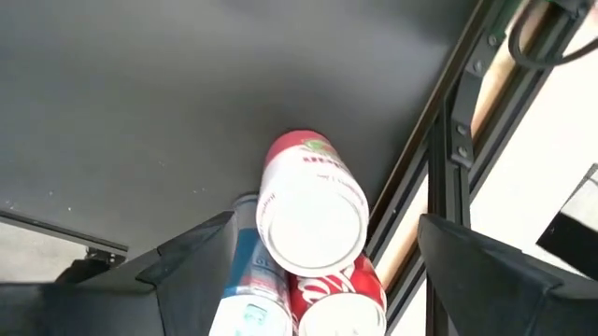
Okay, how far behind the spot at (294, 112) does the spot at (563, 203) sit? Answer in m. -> Approximately 0.050 meters
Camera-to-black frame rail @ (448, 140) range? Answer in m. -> Approximately 0.238 meters
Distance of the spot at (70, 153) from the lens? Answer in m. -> Approximately 0.262 meters
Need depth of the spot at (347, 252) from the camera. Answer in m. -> Approximately 0.177 meters
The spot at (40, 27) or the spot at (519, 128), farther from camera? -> The spot at (519, 128)
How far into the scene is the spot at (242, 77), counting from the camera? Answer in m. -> Approximately 0.251 meters
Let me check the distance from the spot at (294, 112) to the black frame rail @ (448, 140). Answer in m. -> Approximately 0.126 meters
